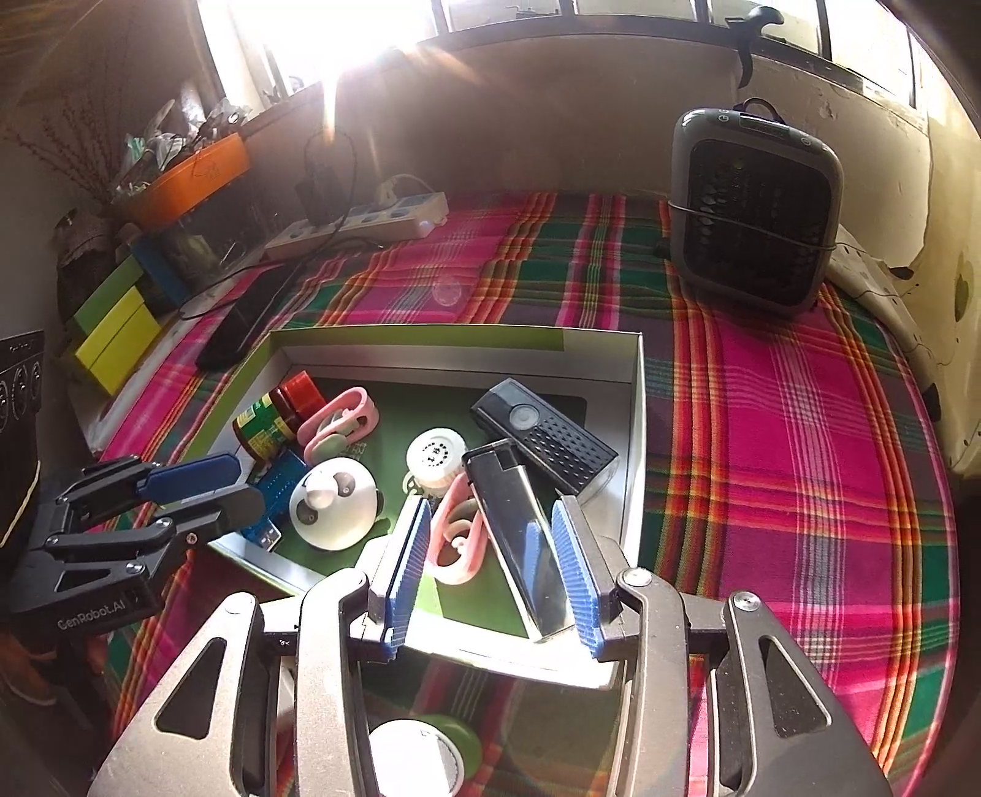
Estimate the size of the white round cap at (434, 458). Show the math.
Physical size ≈ 2.8 cm
Opposite edges: (416, 483), (455, 431)
Size in the image = √((455 - 416)² + (483 - 431)²) = 65 px
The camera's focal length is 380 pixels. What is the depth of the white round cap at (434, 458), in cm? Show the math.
Distance from the camera = focal length × physical size / size in the image = 380 × 2.8 / 65 = 16.4 cm
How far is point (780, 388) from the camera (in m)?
0.168
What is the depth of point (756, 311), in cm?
20.7
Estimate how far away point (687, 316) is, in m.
0.212
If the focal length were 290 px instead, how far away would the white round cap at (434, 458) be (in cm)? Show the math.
Distance from the camera = focal length × physical size / size in the image = 290 × 2.8 / 65 = 12.5 cm
